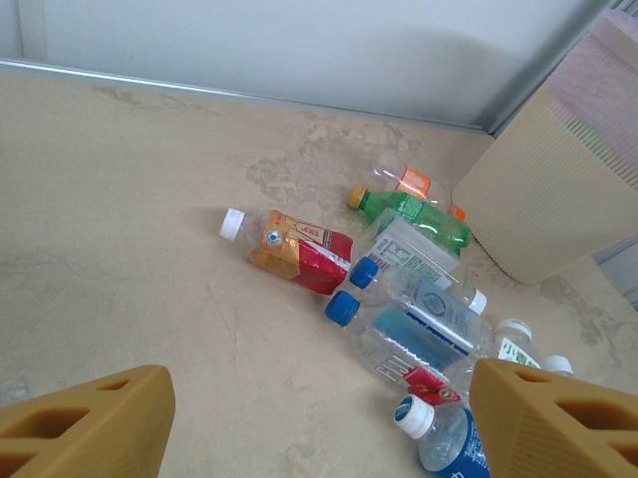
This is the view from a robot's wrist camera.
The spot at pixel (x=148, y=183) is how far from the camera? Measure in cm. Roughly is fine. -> about 41 centimeters
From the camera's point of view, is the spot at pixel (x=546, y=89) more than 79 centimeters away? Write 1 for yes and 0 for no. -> 0
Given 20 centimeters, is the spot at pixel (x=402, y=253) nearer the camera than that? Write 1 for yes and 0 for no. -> 0
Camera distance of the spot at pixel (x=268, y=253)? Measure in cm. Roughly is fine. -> about 37 centimeters
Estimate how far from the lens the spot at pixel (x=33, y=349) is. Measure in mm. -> about 277 millimeters
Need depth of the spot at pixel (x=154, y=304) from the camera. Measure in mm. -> about 333 millimeters
